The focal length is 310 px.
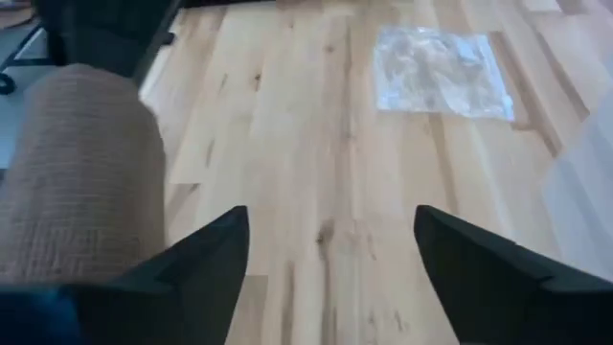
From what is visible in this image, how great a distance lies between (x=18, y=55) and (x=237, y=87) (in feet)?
7.486

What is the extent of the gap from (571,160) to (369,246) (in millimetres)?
190

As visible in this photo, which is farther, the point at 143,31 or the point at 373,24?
the point at 373,24

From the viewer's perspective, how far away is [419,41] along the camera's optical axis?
17.06 inches

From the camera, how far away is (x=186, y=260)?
0.066 m

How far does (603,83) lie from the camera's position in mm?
363

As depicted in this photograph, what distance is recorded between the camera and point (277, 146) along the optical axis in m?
0.373

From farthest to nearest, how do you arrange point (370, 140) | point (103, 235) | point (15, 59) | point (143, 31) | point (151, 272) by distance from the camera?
point (15, 59)
point (370, 140)
point (143, 31)
point (103, 235)
point (151, 272)

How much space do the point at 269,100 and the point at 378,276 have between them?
0.261 meters

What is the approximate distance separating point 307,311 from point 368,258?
7.2 cm

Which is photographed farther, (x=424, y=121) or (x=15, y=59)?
(x=15, y=59)

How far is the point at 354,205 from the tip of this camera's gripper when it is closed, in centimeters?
21.4

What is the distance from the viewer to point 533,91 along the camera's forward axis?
1.213ft

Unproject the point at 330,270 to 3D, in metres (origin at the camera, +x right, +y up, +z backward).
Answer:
(0.023, -0.092, -0.286)

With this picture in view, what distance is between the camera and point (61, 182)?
0.325 ft

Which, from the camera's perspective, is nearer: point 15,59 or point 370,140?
point 370,140

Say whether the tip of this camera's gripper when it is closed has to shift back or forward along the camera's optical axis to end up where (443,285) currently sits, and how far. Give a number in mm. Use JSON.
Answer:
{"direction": "back", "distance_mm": 20}

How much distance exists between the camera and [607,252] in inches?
9.99

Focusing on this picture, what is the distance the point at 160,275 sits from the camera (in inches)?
2.37

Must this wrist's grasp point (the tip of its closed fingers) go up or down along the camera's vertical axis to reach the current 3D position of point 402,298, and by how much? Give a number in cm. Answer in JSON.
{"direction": "down", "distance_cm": 9.2}

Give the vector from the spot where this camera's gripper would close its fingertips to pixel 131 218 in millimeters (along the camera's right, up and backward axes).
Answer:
(-74, 1, -2)

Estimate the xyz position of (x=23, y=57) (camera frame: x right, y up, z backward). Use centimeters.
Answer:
(-171.8, 69.0, -187.0)

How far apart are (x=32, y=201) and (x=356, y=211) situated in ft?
0.857

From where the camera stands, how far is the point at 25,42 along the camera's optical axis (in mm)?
1946

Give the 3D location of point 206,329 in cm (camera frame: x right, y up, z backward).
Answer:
(-2.2, -3.6, -7.0)

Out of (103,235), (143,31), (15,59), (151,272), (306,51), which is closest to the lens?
(151,272)

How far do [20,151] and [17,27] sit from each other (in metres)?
1.841
